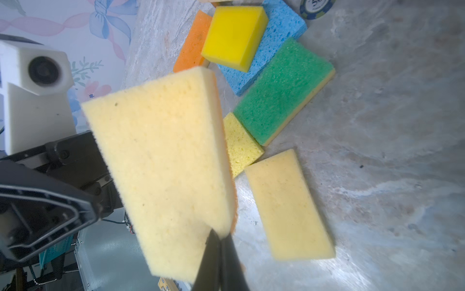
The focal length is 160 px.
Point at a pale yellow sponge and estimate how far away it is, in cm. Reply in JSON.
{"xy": [298, 237], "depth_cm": 19.2}
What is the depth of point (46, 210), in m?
0.120
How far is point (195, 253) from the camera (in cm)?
9.2
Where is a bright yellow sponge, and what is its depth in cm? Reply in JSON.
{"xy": [238, 26], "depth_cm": 22.7}
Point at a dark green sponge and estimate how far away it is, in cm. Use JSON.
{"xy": [296, 74], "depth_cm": 19.9}
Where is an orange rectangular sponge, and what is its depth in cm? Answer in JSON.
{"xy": [191, 59], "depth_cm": 30.9}
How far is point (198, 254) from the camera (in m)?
0.091
